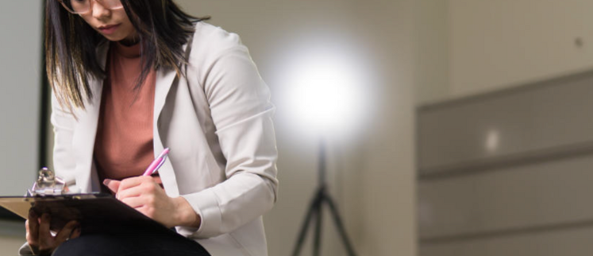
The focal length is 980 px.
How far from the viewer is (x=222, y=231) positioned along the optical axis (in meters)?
1.42

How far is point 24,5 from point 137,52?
209 cm

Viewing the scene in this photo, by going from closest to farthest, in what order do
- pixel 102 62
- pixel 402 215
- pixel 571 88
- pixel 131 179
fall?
pixel 131 179, pixel 102 62, pixel 571 88, pixel 402 215

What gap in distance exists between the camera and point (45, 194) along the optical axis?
1.36m

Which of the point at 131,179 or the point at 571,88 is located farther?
the point at 571,88

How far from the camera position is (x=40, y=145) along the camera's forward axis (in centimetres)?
355

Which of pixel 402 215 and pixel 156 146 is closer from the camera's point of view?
pixel 156 146

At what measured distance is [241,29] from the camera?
446 centimetres

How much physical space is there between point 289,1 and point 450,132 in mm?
1057

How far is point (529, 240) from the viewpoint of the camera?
3.85m

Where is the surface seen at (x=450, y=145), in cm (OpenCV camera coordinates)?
(66, 7, 421)

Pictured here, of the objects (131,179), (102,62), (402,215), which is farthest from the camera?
(402,215)

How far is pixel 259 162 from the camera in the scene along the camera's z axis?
148 cm

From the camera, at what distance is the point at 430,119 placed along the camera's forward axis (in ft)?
14.2

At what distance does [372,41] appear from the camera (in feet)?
15.9

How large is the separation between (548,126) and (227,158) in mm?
2588

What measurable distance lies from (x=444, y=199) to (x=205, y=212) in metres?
2.90

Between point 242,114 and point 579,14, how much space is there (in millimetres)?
3173

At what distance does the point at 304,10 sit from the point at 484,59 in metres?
0.90

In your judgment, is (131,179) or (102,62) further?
(102,62)

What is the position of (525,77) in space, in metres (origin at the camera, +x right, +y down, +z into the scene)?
(1.04, -0.23, 4.48)

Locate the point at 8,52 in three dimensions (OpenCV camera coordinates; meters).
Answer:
(-1.03, -0.27, 3.50)

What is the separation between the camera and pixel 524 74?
448 cm
